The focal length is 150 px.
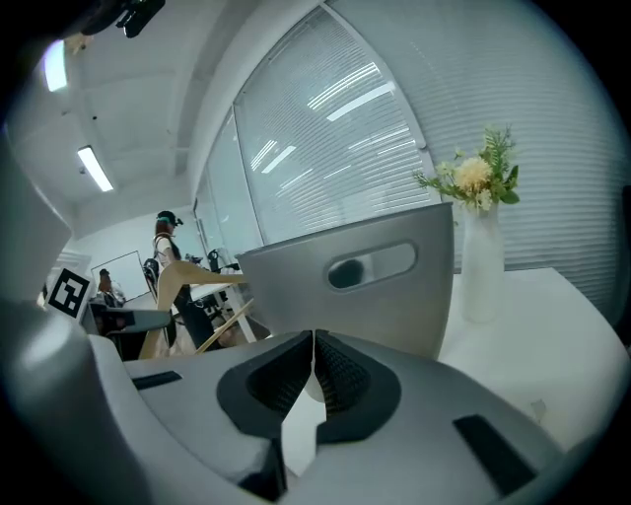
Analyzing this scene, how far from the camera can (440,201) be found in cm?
39.1

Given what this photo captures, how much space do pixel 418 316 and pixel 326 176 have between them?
2.206 feet

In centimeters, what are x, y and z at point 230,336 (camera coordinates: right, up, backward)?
(-111.2, -106.7, -163.2)

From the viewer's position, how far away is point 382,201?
0.537 m

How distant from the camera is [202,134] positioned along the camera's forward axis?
5.060 ft

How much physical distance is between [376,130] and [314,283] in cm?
64.0

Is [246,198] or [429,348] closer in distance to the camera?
[429,348]

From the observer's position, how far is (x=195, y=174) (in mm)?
2139

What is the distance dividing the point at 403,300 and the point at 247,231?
136.4 centimetres

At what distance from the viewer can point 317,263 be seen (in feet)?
0.387

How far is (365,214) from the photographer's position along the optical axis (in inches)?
23.51

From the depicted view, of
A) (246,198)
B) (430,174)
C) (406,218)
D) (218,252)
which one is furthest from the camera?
(218,252)

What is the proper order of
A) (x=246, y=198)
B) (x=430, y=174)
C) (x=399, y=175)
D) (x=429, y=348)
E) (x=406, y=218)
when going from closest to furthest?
(x=406, y=218)
(x=429, y=348)
(x=430, y=174)
(x=399, y=175)
(x=246, y=198)

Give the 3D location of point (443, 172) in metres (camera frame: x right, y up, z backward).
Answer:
(0.249, 0.162, -0.218)

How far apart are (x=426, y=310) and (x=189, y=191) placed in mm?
4527

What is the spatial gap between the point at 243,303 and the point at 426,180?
242.7cm

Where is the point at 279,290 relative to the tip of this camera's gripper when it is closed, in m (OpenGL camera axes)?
(-0.024, 0.022, -0.016)

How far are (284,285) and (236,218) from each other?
152.6cm

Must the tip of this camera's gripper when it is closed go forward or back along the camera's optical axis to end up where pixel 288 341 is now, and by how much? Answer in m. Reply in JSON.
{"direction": "back", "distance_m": 0.018}

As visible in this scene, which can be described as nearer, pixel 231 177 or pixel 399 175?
pixel 399 175

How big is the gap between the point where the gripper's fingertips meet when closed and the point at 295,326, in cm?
3.2

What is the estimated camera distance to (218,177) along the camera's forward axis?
1.465 metres

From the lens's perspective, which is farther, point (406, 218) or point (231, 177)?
point (231, 177)

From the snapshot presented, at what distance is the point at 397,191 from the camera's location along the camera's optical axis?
0.488 metres

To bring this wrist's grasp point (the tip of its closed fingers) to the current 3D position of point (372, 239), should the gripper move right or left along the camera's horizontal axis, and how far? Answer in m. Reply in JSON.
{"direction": "right", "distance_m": 0.052}

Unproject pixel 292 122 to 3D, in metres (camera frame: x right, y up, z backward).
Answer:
(-0.131, 0.728, -0.660)

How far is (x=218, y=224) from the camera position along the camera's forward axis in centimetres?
184.2
